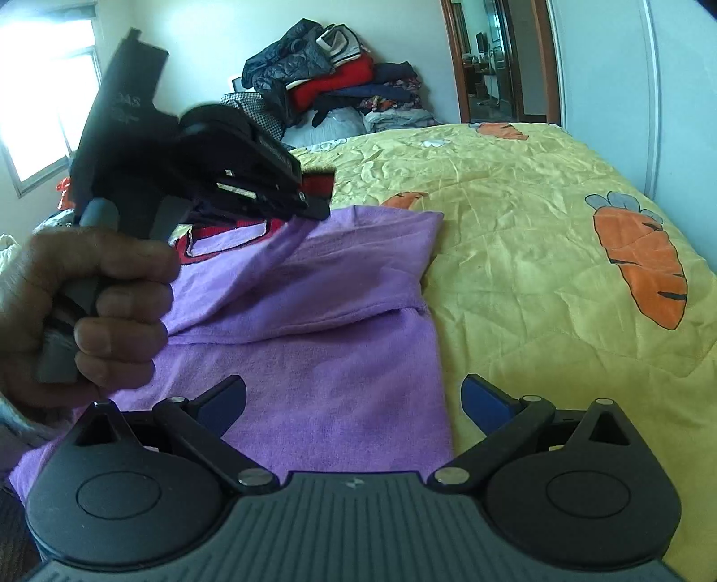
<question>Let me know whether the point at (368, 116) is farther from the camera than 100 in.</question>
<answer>no</answer>
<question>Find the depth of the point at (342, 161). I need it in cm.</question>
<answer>about 61 cm</answer>
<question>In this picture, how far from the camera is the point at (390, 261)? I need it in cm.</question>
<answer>about 27 cm</answer>
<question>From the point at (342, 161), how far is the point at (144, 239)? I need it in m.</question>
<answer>about 0.54 m</answer>
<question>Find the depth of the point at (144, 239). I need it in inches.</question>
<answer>about 5 in</answer>
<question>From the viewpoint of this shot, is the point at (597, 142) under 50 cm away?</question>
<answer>no</answer>
